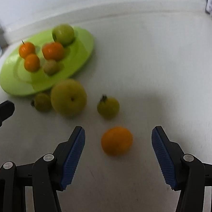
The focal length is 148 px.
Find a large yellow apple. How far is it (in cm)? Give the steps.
Position in the image: (69, 97)
Opposite edges: (60, 81), (76, 115)
Apparent span = sqrt((76 - 60)^2 + (115 - 81)^2) = 38 px
Physical span: about 4.8 cm
Depth = focal length * physical span / apparent span = 148 * 4.8 / 38 = 18.7 cm
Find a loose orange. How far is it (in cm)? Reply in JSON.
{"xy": [117, 140], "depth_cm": 14.7}
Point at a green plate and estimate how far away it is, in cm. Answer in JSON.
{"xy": [83, 40], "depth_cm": 29.3}
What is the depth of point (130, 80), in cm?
23.6
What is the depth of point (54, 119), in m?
0.196
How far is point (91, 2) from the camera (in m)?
0.365
